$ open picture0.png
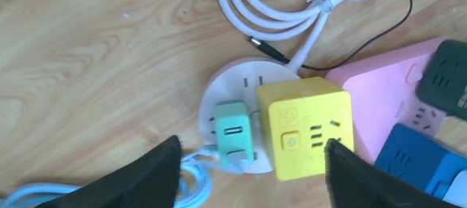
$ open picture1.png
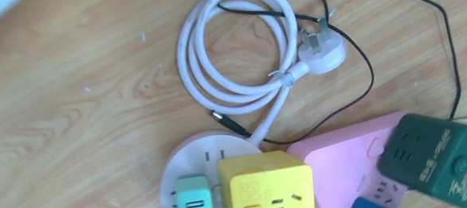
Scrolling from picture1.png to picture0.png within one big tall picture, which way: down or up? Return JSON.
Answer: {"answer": "down"}
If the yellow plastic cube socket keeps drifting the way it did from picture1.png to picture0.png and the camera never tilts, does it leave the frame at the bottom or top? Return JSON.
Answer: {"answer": "top"}
